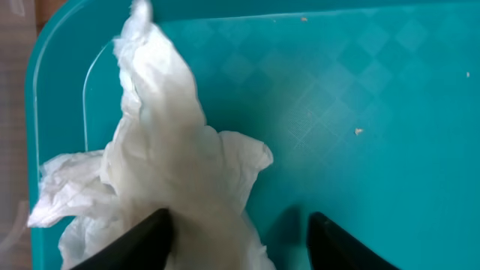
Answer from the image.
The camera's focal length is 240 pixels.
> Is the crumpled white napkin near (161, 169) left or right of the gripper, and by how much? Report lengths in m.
Approximately 0.030 meters to the left.
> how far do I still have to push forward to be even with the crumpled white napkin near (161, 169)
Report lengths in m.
Estimated 0.010 meters.
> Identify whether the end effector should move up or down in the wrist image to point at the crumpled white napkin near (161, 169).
Camera frame says up.
